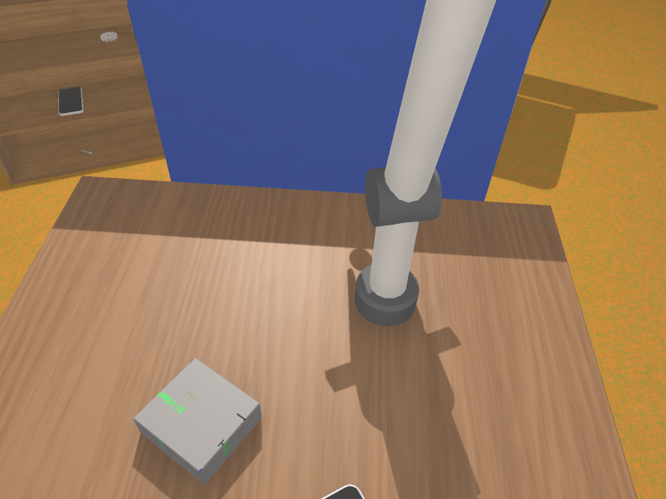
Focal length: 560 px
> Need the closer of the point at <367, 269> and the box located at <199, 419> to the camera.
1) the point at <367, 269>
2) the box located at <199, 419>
2)
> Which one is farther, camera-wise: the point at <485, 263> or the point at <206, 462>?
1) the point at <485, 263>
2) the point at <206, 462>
1)
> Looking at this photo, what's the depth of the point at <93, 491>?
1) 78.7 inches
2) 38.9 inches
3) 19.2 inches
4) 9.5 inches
3)
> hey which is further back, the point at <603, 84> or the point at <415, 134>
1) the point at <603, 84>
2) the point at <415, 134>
1)
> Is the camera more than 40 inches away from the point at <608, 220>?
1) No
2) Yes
2)
